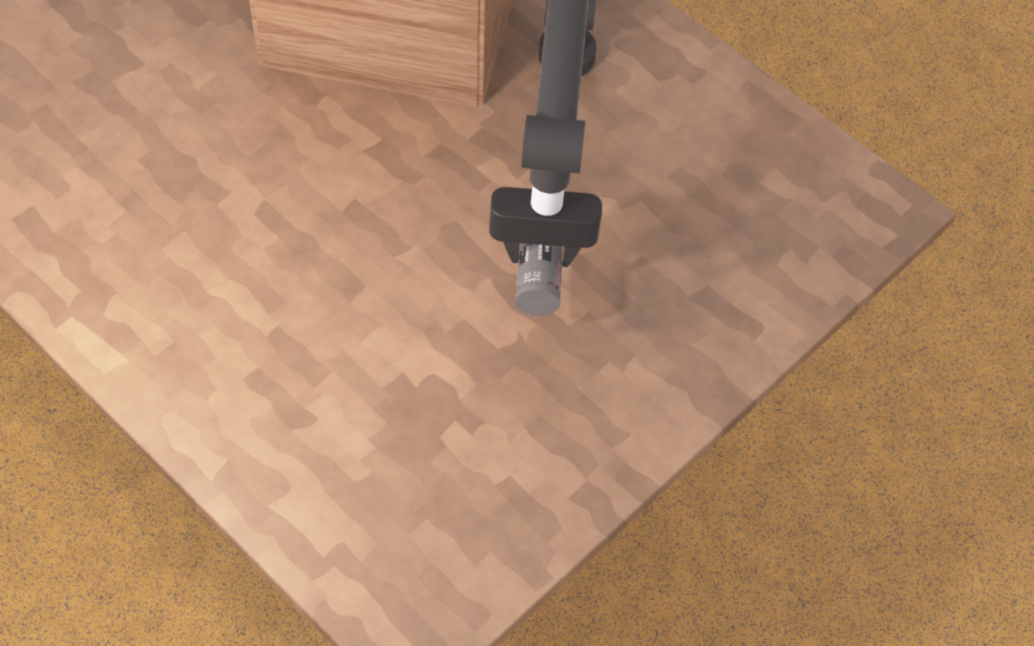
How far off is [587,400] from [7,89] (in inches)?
41.89

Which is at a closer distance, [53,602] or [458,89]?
[458,89]

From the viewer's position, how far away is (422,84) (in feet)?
9.287

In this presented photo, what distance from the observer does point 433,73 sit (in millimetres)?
2803

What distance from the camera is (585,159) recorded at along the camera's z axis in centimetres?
279.9

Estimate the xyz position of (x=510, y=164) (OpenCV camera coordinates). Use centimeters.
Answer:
(-1.1, -24.7, 279.0)

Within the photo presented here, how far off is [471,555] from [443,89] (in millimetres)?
791

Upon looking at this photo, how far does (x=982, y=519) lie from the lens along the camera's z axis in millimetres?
3461

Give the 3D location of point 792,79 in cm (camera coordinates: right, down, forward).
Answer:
(62.0, -54.7, 403.0)

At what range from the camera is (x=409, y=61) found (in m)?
2.791

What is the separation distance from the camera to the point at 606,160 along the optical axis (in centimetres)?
279.9

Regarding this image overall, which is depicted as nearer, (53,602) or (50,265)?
(50,265)

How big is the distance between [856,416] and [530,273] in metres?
1.283

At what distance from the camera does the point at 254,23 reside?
110.13 inches

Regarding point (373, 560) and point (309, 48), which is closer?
point (373, 560)

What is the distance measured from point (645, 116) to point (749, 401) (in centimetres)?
53.4

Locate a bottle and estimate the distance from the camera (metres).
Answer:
(539, 278), 2.495 metres

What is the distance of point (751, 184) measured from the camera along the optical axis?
2.781m
